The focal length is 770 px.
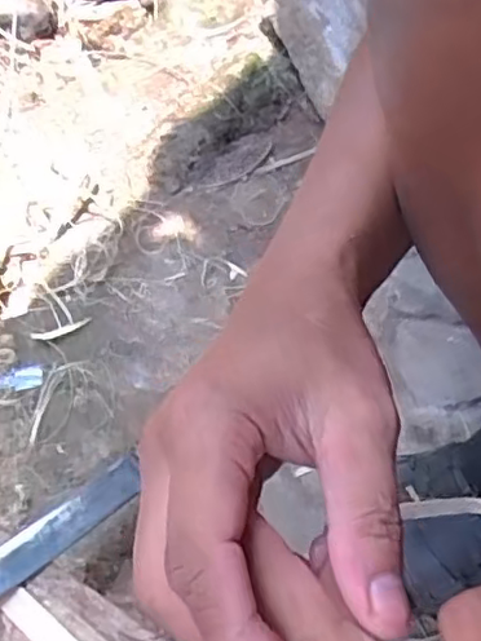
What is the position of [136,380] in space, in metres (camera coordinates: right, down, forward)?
(-0.088, 0.051, 0.645)

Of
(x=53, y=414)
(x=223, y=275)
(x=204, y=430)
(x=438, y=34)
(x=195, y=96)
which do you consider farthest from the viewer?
(x=195, y=96)

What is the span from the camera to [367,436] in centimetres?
22.8

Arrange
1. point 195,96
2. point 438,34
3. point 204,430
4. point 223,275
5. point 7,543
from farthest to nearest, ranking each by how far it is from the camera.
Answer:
point 195,96 → point 223,275 → point 7,543 → point 204,430 → point 438,34

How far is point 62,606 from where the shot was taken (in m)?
0.485

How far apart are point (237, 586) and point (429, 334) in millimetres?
517

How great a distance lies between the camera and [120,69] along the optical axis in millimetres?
819

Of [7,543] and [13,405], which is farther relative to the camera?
[13,405]

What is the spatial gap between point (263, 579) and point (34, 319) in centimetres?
51.4

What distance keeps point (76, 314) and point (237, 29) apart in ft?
1.251

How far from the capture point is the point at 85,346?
671 mm

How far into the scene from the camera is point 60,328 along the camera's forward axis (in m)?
0.673

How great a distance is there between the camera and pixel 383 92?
9.22 inches

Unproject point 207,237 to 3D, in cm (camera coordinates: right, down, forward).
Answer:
(-3.2, -7.9, 72.3)

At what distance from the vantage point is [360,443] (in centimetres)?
22.7

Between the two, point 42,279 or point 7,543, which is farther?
point 42,279

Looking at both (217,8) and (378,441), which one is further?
(217,8)

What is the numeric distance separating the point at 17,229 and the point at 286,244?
0.499 m

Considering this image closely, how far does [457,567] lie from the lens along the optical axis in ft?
1.705

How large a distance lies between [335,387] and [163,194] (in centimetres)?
53.9

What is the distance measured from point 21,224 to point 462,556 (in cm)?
49.0

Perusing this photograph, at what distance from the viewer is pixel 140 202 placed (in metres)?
0.744

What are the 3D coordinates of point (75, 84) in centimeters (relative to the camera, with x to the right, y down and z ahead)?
(-18.2, -26.1, 83.6)
